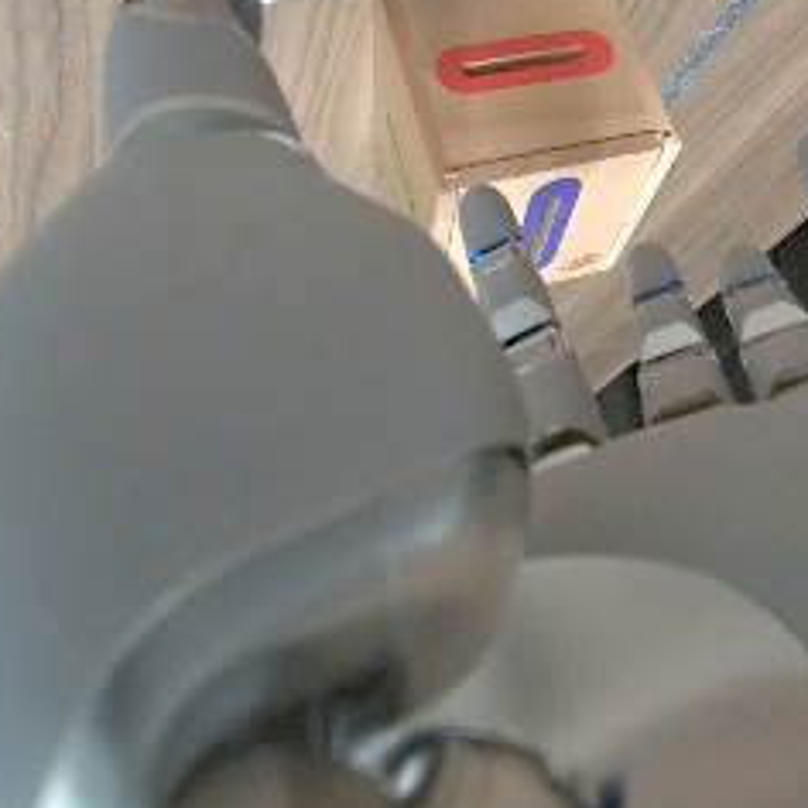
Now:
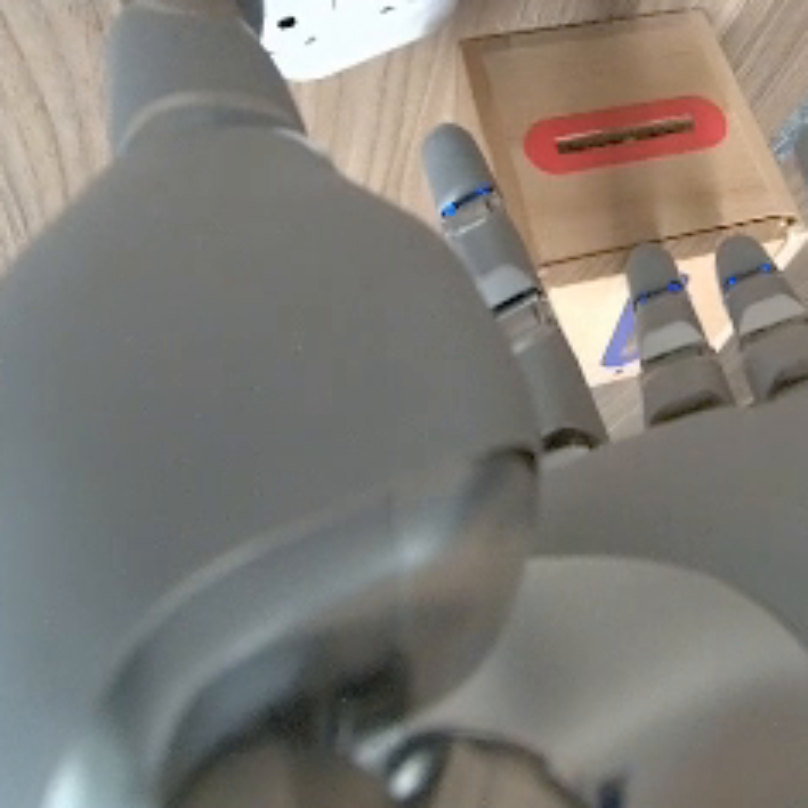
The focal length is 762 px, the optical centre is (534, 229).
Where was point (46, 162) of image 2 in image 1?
out of view
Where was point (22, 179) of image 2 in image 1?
out of view
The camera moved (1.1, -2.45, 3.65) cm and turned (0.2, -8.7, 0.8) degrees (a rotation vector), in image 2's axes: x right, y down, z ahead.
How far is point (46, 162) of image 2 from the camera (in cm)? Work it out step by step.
In image 1: out of view, so can't triangulate
Depth by eye ≈ 24.3 cm
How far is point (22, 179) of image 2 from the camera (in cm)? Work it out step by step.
In image 1: out of view, so can't triangulate
Depth by eye ≈ 24.5 cm
